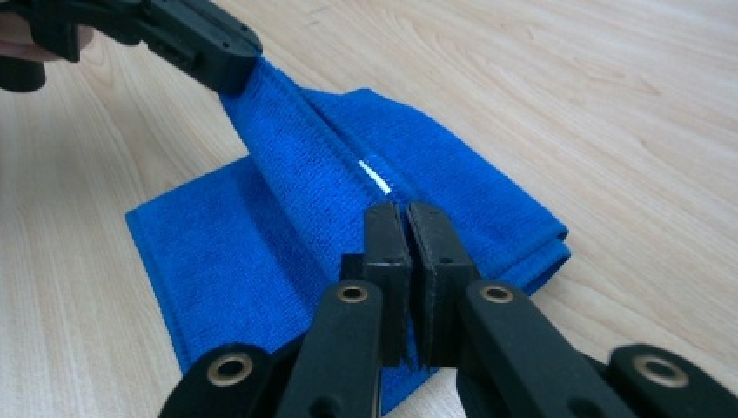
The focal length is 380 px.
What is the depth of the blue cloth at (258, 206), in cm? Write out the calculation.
Actual size ≈ 17.1 cm
Endpoints: (133, 235), (479, 157)
Apparent size = √((479 - 133)² + (235 - 157)²) = 355 px
Depth = focal length × actual size / apparent size = 380 × 17.1 / 355 = 18.3 cm
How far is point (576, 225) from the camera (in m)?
0.186
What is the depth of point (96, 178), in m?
0.233
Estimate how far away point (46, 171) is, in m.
0.241
